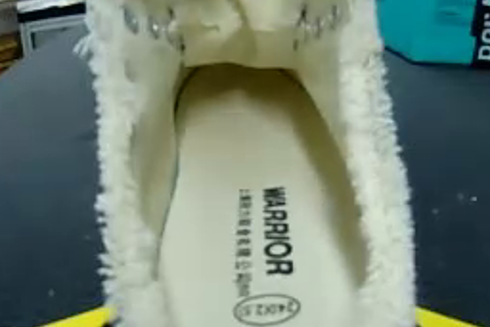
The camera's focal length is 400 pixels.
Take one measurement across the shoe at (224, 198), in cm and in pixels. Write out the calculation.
Physical span: about 7.4 cm
Opposite edges: (98, 210), (405, 182)
Span in pixels = sqrt((405 - 98)^2 + (210 - 182)^2) = 308 px
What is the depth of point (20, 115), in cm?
28.0
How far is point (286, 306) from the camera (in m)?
0.095
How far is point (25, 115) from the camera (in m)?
0.281
